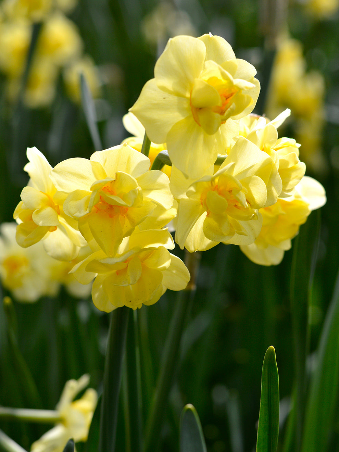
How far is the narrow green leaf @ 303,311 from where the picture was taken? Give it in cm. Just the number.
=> 24.3
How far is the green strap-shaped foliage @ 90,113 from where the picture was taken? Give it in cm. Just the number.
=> 26.2
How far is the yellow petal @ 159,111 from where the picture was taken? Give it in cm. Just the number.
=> 19.0
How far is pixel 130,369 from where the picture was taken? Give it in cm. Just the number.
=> 22.7
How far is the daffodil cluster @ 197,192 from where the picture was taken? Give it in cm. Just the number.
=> 18.8
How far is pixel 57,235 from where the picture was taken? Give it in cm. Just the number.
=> 20.5
